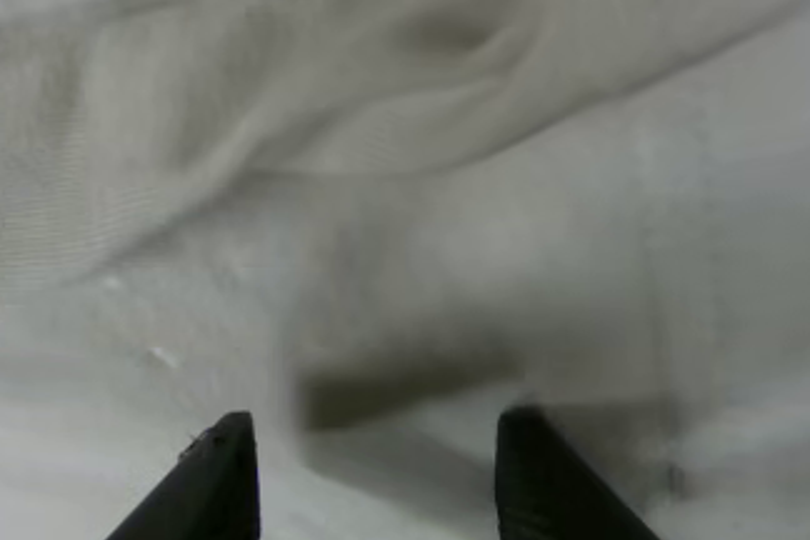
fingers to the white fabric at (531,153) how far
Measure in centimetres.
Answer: 3.9 centimetres.
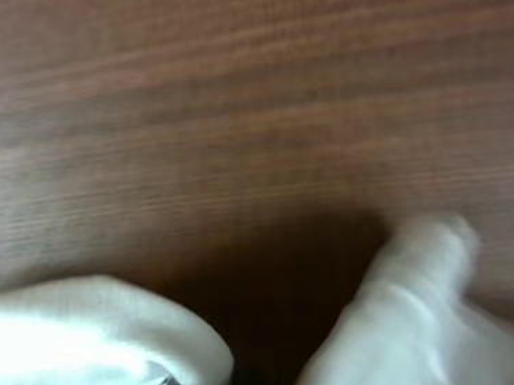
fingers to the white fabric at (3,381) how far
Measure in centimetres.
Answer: 11.1 centimetres.
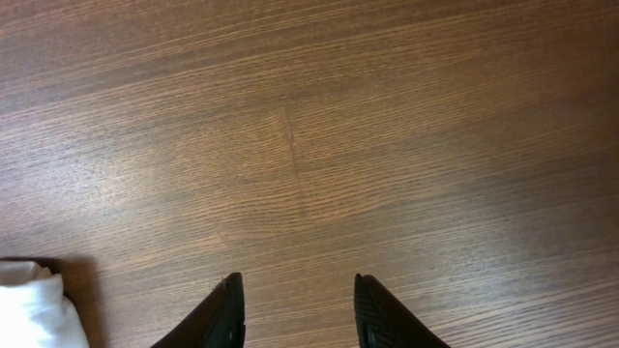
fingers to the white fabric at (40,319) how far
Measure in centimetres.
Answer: 29.2 centimetres.
